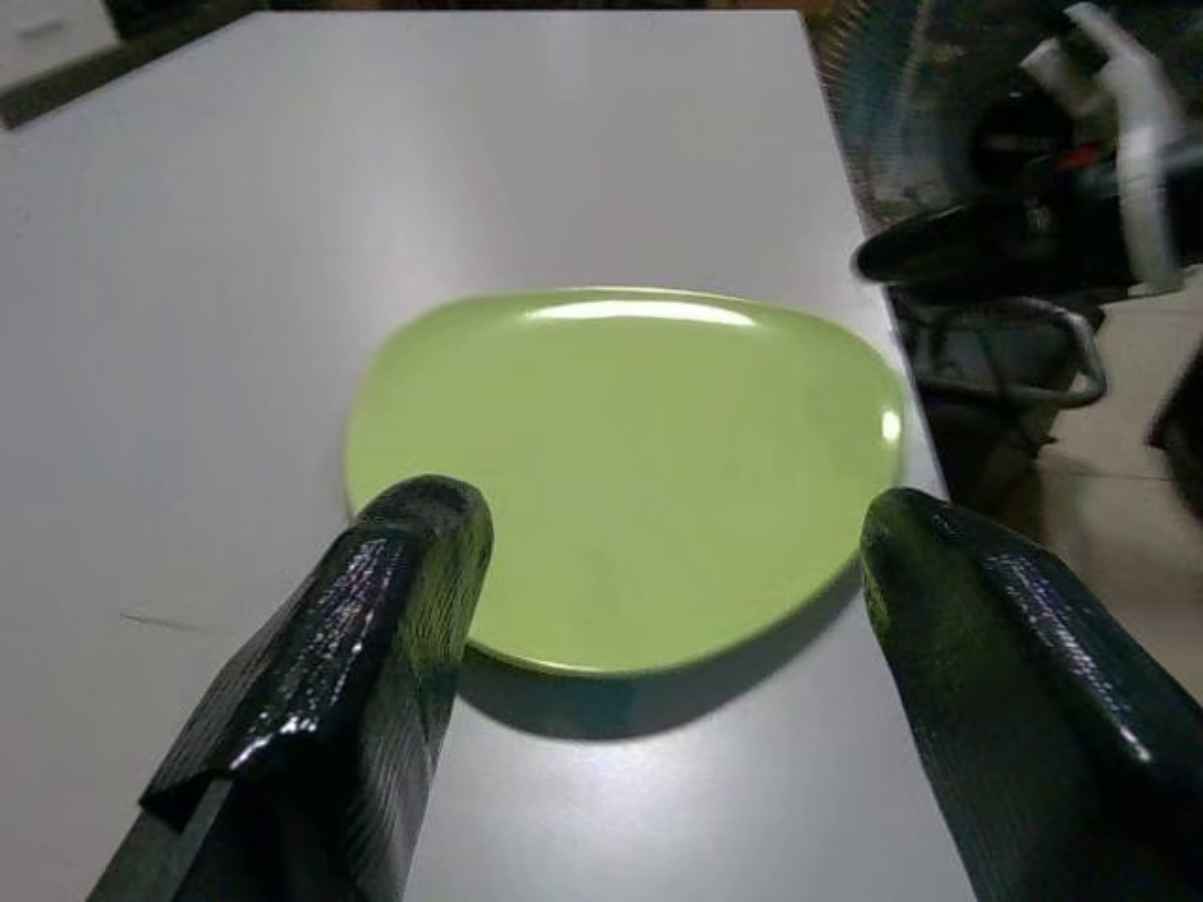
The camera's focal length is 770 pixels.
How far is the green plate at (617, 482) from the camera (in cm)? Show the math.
True span ≈ 20.0 cm
Endpoints: (348, 482), (891, 482)
Span in pixels = 891 - 348 = 543 px
Depth = focal length * true span / span in pixels = 770 * 20.0 / 543 = 28.4 cm
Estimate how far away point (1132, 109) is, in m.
0.244
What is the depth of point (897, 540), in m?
0.093
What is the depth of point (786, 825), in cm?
19.7
